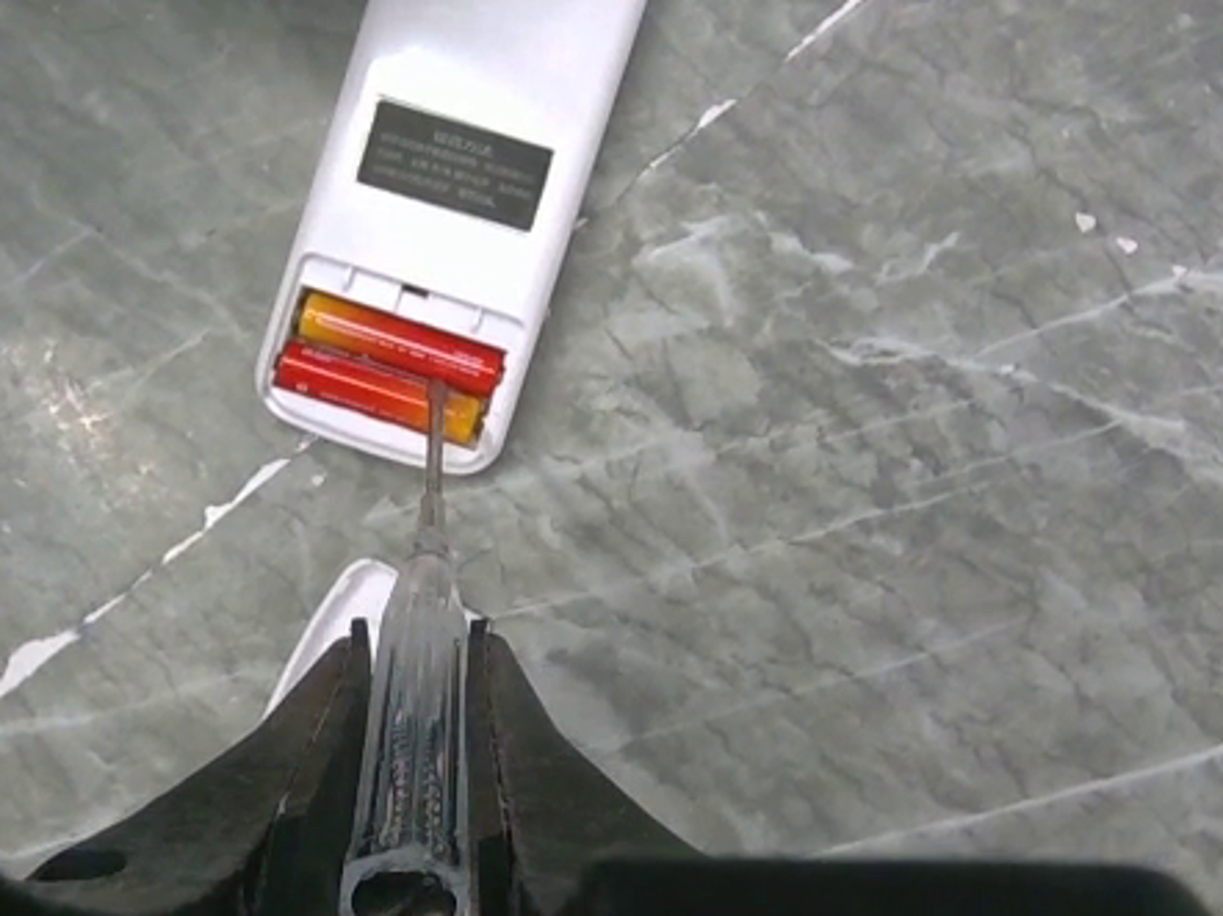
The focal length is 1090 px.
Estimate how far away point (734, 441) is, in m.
0.242
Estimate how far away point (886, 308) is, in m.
0.239
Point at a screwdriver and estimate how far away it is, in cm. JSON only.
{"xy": [408, 889], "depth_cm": 11.0}
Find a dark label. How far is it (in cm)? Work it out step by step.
Pixel: (449, 164)
Opposite edges: (368, 140), (540, 191)
Span in pixels = sqrt((540 - 368)**2 + (191 - 140)**2) = 179 px
Actual span ~ 3.6 cm
Distance from the camera = focal length * actual span / span in pixels = 1090 * 3.6 / 179 = 21.9 cm
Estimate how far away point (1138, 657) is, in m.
0.246
